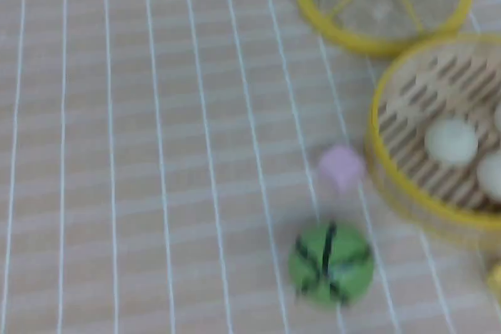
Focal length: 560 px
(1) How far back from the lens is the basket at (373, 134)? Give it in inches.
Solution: Approx. 20.7 inches.
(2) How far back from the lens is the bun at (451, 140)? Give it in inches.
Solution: Approx. 21.1 inches.
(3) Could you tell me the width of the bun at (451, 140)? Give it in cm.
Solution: Approx. 5.1 centimeters.
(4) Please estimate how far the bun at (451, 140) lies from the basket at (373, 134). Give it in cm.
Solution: Approx. 7.5 centimeters.
